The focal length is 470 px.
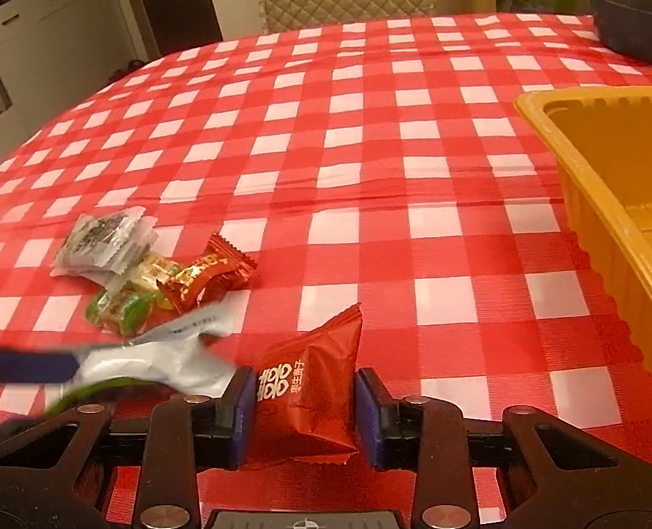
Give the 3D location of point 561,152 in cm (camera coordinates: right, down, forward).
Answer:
(9.9, -4.7, 18.0)

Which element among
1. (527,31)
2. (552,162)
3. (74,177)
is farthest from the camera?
(527,31)

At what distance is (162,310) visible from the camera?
9.42 inches

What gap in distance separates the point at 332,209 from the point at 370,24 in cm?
37.7

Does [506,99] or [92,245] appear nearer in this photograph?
[92,245]

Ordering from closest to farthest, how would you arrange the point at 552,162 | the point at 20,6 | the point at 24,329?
1. the point at 24,329
2. the point at 552,162
3. the point at 20,6

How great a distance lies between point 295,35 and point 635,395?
0.539 metres

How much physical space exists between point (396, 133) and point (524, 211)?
11.9cm

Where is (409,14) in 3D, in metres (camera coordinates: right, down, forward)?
(0.204, -0.593, 1.020)

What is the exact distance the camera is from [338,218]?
0.893 feet

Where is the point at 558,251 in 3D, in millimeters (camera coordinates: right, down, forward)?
(120, -7, 227)

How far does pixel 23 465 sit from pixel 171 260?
19.6 cm

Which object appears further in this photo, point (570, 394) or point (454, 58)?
point (454, 58)

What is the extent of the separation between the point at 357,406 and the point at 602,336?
0.427 ft

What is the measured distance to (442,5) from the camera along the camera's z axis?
3.778 ft

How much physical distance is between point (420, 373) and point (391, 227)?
92 mm

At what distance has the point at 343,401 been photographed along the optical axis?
5.24 inches

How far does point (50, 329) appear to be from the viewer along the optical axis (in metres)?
0.245

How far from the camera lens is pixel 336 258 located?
24.9 cm

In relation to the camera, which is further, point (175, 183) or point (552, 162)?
point (175, 183)

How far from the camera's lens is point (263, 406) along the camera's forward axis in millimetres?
128

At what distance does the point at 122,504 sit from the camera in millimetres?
161

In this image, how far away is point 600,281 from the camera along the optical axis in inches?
8.22
